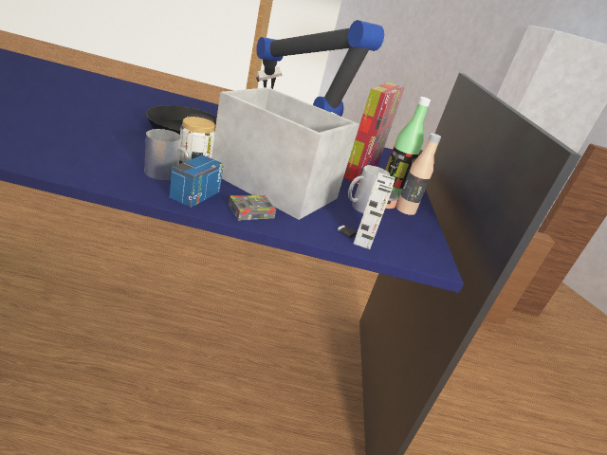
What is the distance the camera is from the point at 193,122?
1088mm

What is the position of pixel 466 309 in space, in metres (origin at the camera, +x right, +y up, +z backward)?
(0.408, -0.206, -1.068)

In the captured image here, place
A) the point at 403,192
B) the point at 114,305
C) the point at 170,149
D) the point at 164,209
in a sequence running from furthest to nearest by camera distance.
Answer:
1. the point at 114,305
2. the point at 403,192
3. the point at 170,149
4. the point at 164,209

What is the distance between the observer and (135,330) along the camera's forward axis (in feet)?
5.973

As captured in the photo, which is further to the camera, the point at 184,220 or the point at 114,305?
the point at 114,305

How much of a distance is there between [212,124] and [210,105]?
61.4cm

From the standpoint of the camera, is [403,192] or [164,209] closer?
[164,209]

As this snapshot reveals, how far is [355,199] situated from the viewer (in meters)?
1.160

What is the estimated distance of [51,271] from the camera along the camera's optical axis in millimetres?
2003

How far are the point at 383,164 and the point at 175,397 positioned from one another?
1160 mm

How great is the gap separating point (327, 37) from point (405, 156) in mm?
434

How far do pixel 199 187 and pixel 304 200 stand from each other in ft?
0.816

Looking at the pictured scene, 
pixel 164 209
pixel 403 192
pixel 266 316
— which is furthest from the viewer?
pixel 266 316

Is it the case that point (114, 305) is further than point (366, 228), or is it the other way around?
point (114, 305)

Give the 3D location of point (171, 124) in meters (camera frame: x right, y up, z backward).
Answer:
(-0.431, 0.335, -1.390)

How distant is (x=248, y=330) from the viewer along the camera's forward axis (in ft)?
6.478

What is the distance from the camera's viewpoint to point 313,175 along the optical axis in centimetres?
100.7

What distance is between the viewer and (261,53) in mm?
1491

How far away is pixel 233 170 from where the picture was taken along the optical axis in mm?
1114

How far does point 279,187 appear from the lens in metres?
1.052

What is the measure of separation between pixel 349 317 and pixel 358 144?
3.869 feet

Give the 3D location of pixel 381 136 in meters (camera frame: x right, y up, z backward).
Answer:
(0.246, 0.287, -1.338)

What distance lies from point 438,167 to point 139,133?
1024 mm
